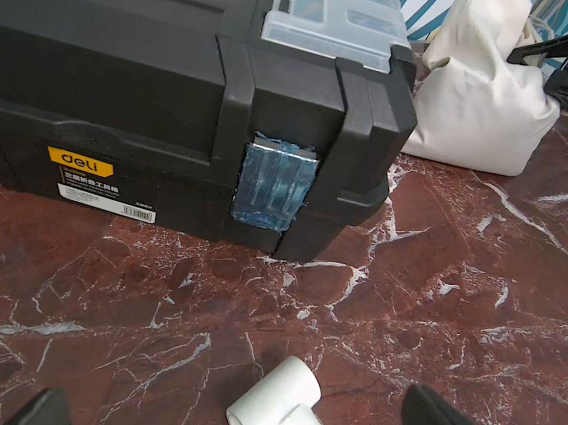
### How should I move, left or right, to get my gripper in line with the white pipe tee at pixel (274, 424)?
right

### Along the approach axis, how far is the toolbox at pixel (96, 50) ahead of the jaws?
14.9 cm

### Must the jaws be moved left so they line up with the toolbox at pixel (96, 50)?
yep

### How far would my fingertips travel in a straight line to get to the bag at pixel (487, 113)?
42.9 cm

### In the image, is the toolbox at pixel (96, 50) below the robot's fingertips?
nope

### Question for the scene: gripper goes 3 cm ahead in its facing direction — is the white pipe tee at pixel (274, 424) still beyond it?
yep

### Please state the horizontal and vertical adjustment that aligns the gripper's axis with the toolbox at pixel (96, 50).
7.6 cm to the left and 7.0 cm up

